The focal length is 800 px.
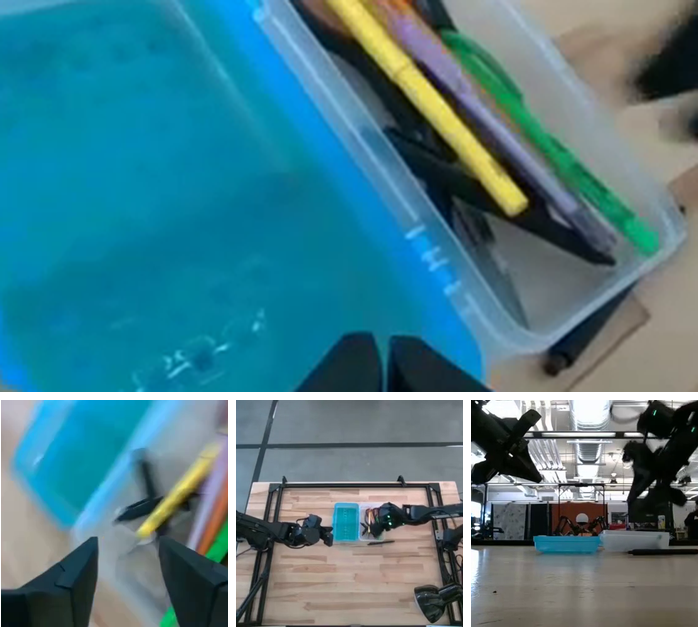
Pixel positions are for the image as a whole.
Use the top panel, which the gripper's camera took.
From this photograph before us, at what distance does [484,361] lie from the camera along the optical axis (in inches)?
10.82

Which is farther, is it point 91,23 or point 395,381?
point 91,23

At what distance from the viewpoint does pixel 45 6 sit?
30.2 centimetres

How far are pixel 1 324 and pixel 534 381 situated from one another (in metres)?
0.204

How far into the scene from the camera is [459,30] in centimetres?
40.1

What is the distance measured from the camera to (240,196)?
29.9 cm

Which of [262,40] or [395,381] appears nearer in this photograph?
[395,381]

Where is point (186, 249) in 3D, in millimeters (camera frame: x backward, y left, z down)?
(-277, 57, 19)

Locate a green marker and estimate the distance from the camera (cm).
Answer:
(563, 170), 34.4 cm

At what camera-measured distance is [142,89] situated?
0.304m

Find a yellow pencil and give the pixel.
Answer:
(420, 92)

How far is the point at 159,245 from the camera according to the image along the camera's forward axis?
27.3 cm

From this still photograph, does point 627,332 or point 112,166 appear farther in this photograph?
point 627,332

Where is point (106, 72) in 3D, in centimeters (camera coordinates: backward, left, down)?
(-30.0, 9.2, -4.7)

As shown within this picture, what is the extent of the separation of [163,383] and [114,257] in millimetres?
46

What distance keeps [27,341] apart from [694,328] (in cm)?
30.3

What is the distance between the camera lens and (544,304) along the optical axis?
1.132 ft

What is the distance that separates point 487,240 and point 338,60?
105mm

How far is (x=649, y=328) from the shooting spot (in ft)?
1.217
